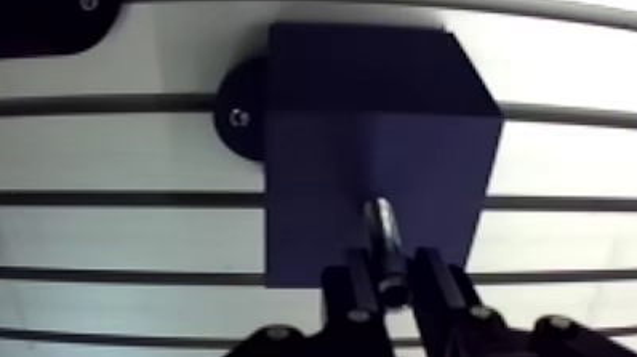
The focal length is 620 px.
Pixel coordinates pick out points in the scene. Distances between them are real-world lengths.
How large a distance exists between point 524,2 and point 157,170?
17.9 centimetres

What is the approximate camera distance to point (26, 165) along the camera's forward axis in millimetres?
267

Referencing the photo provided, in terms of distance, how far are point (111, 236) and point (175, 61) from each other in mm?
101

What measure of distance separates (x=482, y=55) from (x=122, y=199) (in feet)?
0.586

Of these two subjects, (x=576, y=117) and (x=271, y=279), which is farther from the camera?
(x=576, y=117)

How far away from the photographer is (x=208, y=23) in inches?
9.39

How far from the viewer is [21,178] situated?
0.887 feet

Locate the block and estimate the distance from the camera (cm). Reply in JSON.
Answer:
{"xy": [376, 146], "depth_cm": 19.0}

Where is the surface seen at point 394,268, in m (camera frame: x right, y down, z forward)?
(0.022, 0.025, 0.174)

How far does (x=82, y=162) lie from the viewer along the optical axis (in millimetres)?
269

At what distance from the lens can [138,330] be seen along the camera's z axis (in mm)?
330

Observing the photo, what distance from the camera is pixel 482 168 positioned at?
0.642 feet

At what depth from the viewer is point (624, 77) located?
259 millimetres

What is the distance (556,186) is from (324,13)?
0.145 meters

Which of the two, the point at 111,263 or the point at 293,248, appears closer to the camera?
the point at 293,248

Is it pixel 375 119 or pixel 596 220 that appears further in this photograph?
pixel 596 220

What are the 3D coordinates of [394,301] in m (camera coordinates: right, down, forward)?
(0.021, 0.034, 0.169)

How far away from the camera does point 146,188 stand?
0.915 ft
